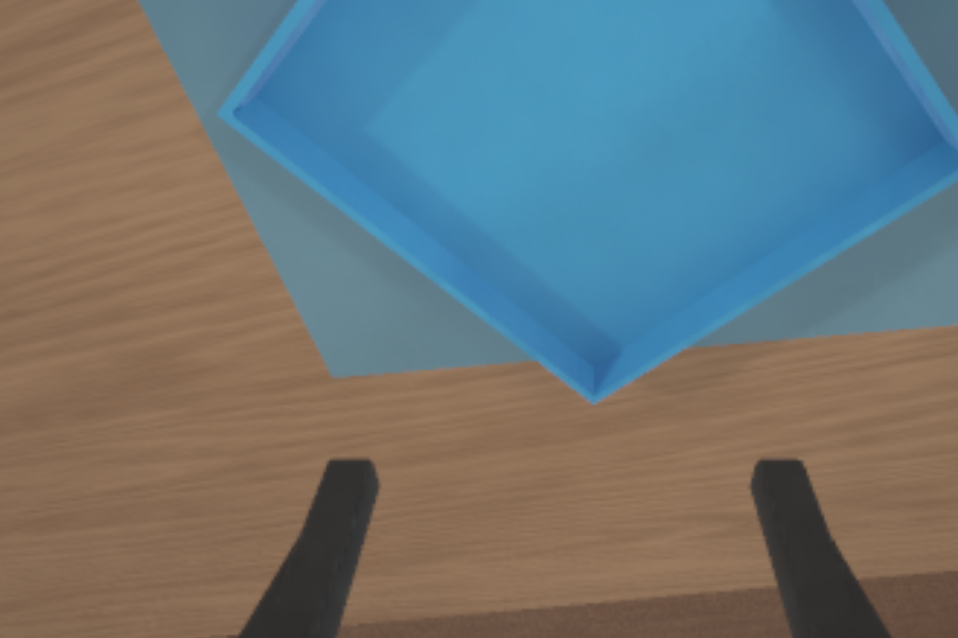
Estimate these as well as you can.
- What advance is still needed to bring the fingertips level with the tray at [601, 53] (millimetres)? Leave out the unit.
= 174
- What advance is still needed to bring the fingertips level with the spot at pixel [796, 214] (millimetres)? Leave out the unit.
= 171
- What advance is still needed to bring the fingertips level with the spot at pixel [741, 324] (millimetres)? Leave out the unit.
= 175
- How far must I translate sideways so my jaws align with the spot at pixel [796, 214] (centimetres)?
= 10.6 right
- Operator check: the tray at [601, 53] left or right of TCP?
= right
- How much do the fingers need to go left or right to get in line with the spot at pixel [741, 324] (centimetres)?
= 9.3 right
